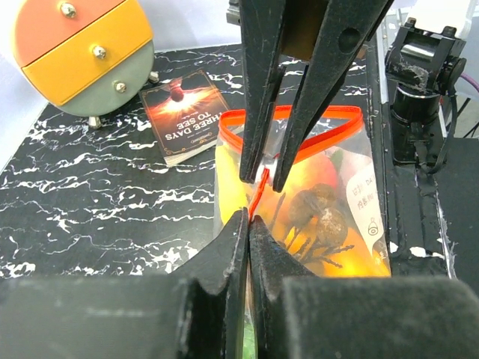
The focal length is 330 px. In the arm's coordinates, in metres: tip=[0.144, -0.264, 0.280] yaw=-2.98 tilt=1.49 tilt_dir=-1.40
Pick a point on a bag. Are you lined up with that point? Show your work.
Bag: pixel (320, 216)
Going straight down, the gripper lands at: (294, 335)
Error right in the image ≈ 0.036 m
Error up in the image ≈ 0.032 m
Image right, in the arm's axes = (cos(yaw), sin(yaw)) = (cos(-2.98), sin(-2.98)) = (-0.987, -0.161)
Image up, in the arm's axes = (-sin(yaw), cos(yaw)) = (0.161, -0.987)
Move = error right × image right + error up × image up = 0.036 × (-0.987, -0.161) + 0.032 × (0.161, -0.987) = (-0.030, -0.037) m
Goal = tip + move = (0.144, -0.264) + (-0.030, -0.037) = (0.114, -0.301) m
Distance to move = √((-0.030)² + (-0.037)²) = 0.048 m
Lined up (within 0.02 m)? 0.048 ≥ 0.02, so no
